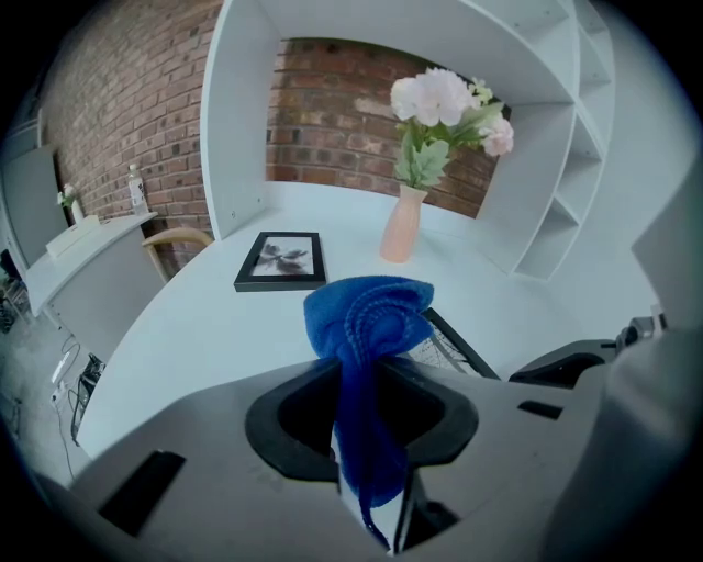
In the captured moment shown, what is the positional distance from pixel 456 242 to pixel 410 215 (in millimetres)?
322

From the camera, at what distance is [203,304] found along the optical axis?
0.152 m

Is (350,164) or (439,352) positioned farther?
(350,164)

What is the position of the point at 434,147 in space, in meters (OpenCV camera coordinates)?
(0.080, -0.132, 0.131)

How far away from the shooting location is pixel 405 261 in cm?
29.9

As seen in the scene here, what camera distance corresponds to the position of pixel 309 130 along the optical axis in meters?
0.376

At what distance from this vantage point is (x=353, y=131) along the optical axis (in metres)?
0.386

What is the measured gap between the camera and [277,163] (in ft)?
1.392

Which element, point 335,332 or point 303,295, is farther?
point 303,295

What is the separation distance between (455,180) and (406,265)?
453 millimetres

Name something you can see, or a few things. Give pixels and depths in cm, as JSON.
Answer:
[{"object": "blue cloth", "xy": [369, 317], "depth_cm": 10.5}]

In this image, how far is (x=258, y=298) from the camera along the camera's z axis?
0.178 meters

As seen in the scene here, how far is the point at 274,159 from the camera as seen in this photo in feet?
1.370

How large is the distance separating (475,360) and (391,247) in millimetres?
207

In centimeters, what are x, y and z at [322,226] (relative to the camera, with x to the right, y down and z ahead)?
(-7.4, -12.1, 37.1)

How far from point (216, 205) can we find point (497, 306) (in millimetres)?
528

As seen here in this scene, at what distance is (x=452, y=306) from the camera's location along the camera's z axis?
0.220 metres

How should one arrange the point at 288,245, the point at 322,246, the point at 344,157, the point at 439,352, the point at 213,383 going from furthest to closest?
the point at 344,157, the point at 322,246, the point at 288,245, the point at 439,352, the point at 213,383
